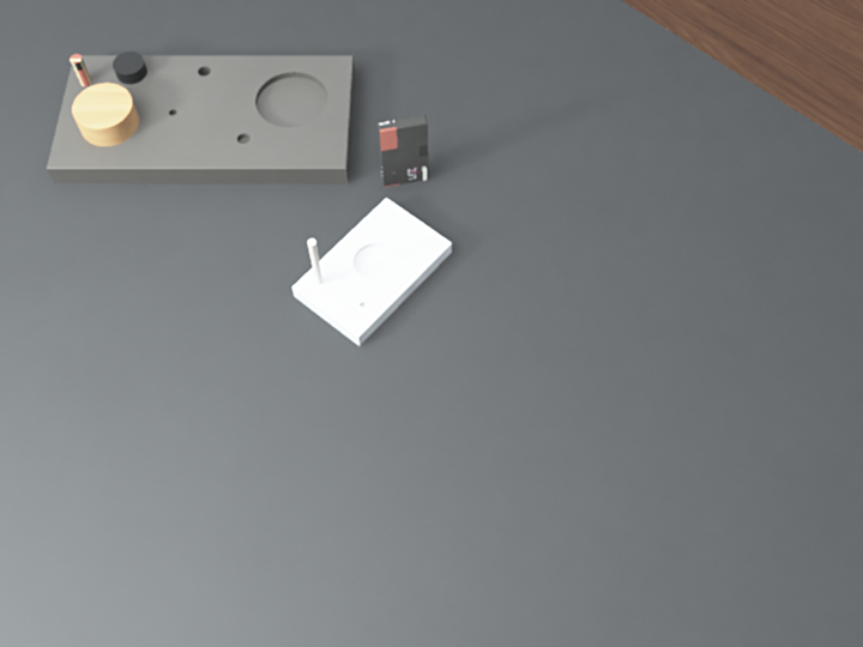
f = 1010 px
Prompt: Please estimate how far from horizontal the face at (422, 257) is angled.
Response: roughly 0 degrees

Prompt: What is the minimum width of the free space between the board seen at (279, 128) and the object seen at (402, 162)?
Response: roughly 22 millimetres

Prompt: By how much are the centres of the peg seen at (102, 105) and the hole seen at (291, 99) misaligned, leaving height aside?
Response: roughly 120 millimetres

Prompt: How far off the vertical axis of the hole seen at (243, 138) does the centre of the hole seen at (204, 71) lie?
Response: roughly 67 millimetres

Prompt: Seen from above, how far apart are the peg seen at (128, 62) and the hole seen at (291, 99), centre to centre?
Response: roughly 113 millimetres

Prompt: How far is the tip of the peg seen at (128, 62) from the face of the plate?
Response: roughly 10 millimetres

